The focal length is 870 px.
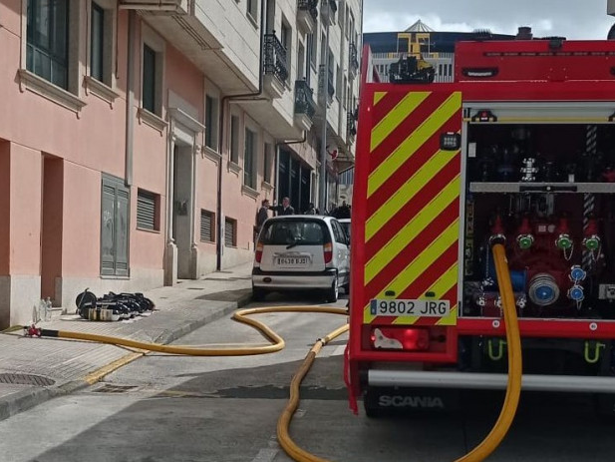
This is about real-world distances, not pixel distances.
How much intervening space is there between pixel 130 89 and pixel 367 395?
1062cm

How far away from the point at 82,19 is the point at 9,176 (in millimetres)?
3359

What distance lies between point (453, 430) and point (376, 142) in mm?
2317

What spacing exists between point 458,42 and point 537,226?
1.45 m

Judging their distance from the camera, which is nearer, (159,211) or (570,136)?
(570,136)

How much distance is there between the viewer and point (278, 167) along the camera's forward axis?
2939cm

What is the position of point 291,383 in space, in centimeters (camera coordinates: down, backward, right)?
(142, -805, -15)

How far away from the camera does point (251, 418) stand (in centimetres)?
697

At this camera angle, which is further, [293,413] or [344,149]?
[344,149]

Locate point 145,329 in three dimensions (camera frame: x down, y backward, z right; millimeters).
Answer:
(1299, -11345, -2139)

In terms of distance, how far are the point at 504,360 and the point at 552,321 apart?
0.39m

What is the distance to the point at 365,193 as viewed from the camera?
5.48 m

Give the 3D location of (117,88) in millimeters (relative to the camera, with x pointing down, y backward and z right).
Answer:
(-2412, -14563, -3220)

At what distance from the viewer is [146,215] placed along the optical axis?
16723 millimetres

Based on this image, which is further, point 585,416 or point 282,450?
point 585,416

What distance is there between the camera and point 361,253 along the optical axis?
5.47 metres

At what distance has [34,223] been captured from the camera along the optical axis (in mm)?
11462

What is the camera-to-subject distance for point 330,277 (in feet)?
50.6

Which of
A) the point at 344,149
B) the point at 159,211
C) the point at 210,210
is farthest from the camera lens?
the point at 344,149

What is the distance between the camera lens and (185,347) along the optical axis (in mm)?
10475

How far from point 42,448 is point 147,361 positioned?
3993 mm

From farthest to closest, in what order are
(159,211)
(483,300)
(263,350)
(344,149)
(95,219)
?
(344,149) → (159,211) → (95,219) → (263,350) → (483,300)

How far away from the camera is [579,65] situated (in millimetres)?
5947
